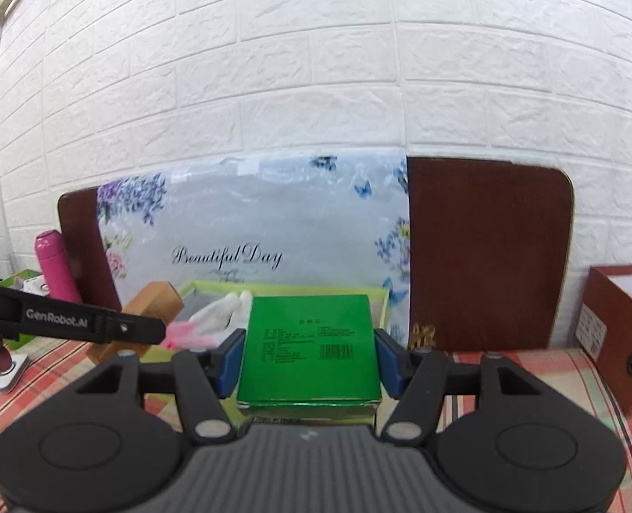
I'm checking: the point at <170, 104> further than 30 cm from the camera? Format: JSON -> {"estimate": true}
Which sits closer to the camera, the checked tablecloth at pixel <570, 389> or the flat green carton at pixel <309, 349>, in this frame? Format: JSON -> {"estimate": "flat green carton"}
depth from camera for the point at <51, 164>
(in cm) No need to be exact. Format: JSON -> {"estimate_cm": 49}
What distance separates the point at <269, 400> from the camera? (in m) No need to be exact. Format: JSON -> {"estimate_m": 0.11}
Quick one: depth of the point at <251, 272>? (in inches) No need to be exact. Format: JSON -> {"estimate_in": 17}
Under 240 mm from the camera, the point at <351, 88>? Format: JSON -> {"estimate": false}
